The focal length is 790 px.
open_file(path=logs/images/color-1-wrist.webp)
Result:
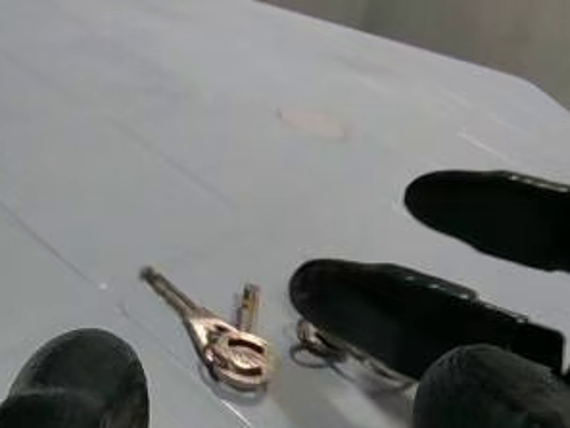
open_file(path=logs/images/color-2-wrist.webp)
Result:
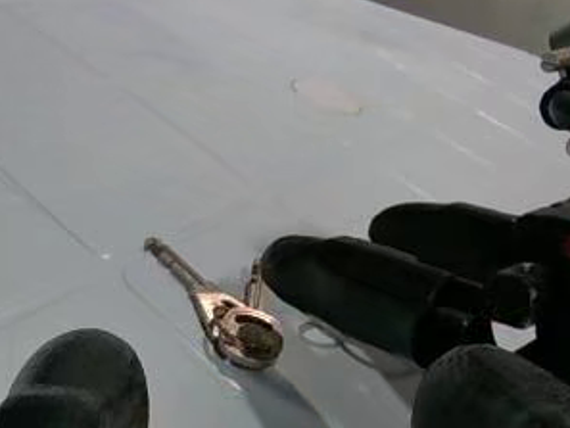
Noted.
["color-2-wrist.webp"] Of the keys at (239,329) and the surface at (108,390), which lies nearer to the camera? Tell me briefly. Pretty sure it's the surface at (108,390).
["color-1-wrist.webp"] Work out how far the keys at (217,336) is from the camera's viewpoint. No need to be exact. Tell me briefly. Maybe 0.26 meters.
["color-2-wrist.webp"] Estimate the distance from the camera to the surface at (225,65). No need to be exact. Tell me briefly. The camera is 0.51 meters from the surface at (225,65).
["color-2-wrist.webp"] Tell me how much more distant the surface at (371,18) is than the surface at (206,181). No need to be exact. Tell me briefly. Depth difference is 0.49 meters.
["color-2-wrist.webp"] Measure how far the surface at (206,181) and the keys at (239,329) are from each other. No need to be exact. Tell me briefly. It comes to 0.11 meters.
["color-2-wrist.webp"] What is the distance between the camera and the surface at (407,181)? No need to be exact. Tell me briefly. Close to 0.43 meters.
